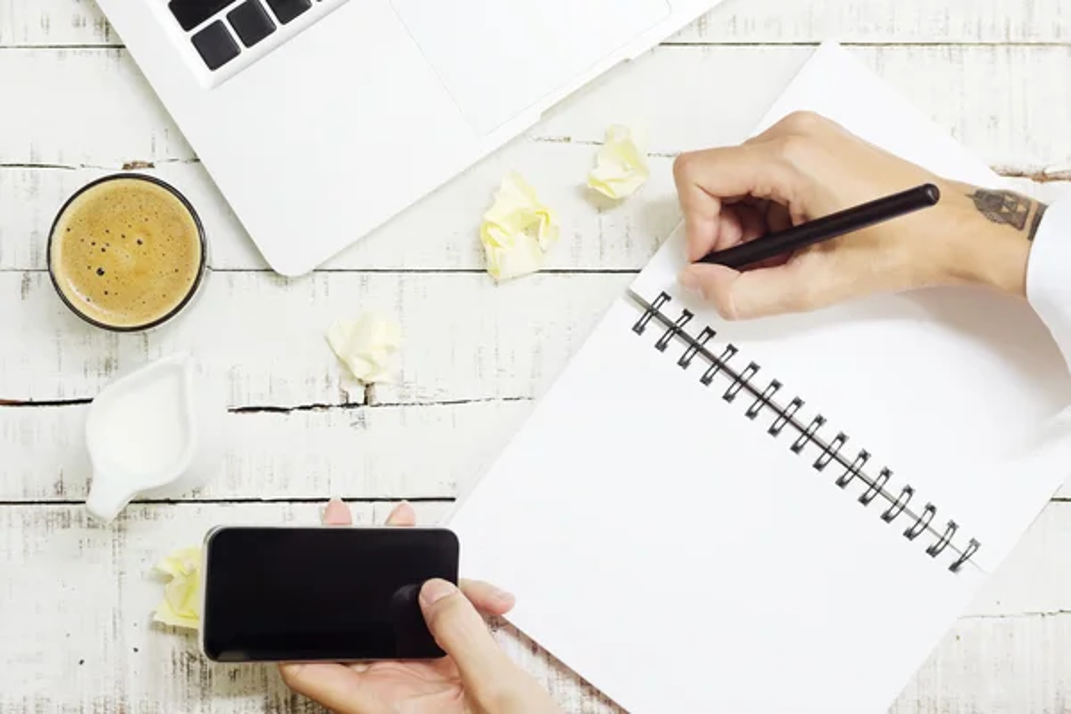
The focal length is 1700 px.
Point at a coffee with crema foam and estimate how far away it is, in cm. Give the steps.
Pixel: (127, 252)
Edges: (56, 288), (197, 218)
Apparent size = √((197 - 56)² + (288 - 218)²) = 157 px
True size ≈ 8.5 cm
Distance from the camera = focal length · true size / apparent size = 1700 · 8.5 / 157 = 92.0 cm
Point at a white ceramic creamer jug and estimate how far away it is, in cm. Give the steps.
Pixel: (152, 436)
Edges: (93, 516), (199, 370)
Apparent size = √((199 - 93)² + (516 - 370)²) = 180 px
True size ≈ 9.5 cm
Distance from the camera = focal length · true size / apparent size = 1700 · 9.5 / 180 = 89.7 cm
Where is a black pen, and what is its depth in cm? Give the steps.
Pixel: (827, 227)
Edges: (700, 261), (939, 191)
Apparent size = √((939 - 700)² + (261 - 191)²) = 249 px
True size ≈ 12.5 cm
Distance from the camera = focal length · true size / apparent size = 1700 · 12.5 / 249 = 85.3 cm
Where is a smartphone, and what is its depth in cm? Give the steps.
Pixel: (320, 593)
Edges: (202, 602), (456, 582)
Apparent size = √((456 - 202)² + (602 - 582)²) = 255 px
True size ≈ 13.3 cm
Distance from the camera = focal length · true size / apparent size = 1700 · 13.3 / 255 = 88.7 cm
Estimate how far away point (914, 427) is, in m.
0.941
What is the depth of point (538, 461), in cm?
93.7
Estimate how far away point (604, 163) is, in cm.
94.8
